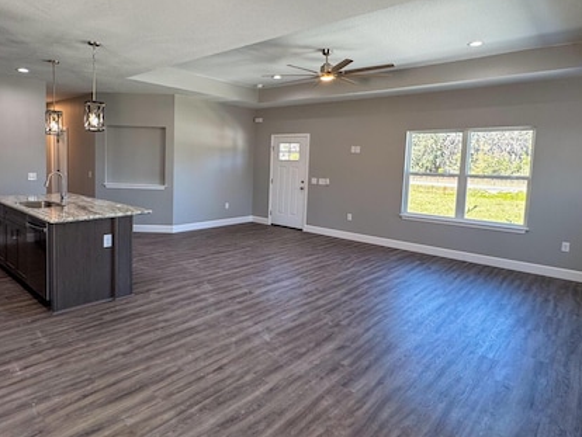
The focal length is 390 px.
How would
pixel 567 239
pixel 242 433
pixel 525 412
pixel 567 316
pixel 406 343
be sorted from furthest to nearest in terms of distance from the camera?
pixel 567 239 > pixel 567 316 > pixel 406 343 > pixel 525 412 > pixel 242 433

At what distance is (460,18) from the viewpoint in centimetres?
378

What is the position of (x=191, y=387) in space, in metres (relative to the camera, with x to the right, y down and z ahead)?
(-0.66, 1.08, 2.53)

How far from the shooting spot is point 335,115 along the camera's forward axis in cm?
731

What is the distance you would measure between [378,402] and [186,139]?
19.1 feet

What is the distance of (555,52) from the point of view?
4746 millimetres

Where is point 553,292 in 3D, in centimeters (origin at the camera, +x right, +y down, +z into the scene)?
(297, 83, 499)

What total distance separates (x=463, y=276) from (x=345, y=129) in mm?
3217

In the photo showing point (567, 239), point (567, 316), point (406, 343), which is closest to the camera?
point (406, 343)

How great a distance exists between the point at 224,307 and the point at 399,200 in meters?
3.96

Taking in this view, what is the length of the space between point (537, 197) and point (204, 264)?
178 inches

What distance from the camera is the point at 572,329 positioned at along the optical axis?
3.97m

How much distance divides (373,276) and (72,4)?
14.4 feet

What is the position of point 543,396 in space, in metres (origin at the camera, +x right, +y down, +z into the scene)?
(1.60, 1.14, 2.84)

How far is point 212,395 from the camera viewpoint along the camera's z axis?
2.47 metres

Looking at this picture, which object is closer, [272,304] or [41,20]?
[41,20]

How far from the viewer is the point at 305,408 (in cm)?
245

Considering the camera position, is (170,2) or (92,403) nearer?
(92,403)

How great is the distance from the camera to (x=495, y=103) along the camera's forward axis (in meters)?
5.76

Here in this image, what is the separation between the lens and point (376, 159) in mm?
6916

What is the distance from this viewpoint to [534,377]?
3082 mm

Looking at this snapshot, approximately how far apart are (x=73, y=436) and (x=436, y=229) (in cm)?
567

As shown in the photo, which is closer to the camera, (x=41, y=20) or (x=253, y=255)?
(x=41, y=20)
